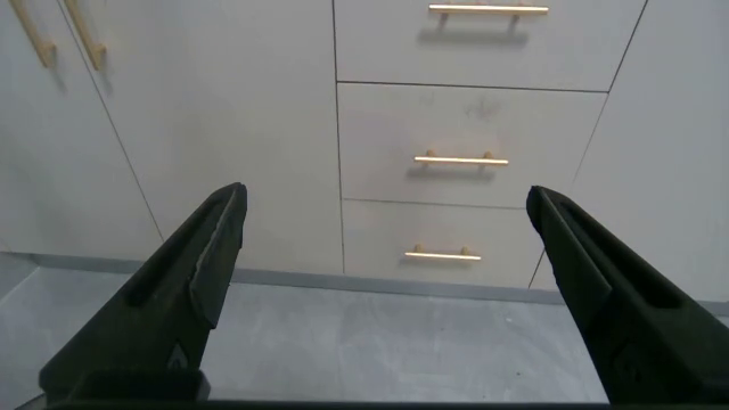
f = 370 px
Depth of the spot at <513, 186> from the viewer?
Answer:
26 inches
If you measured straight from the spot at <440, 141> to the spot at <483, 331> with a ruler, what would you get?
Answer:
18 inches
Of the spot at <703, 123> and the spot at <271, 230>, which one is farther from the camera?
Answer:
the spot at <271, 230>
